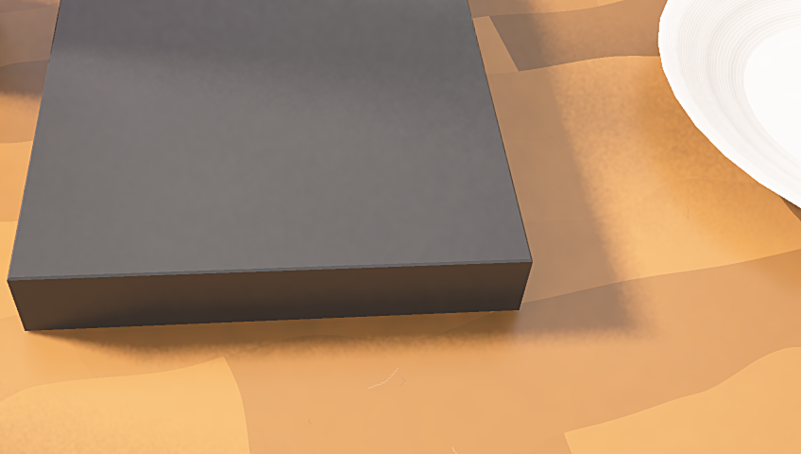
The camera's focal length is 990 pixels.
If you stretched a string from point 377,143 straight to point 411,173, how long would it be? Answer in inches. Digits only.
0.9
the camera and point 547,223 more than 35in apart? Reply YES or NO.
NO
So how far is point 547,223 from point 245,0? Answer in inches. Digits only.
7.1
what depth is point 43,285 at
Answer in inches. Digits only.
14.2
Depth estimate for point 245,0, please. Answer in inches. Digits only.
18.7
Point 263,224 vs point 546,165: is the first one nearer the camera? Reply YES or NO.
YES
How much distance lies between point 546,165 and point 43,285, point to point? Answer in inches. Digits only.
9.0
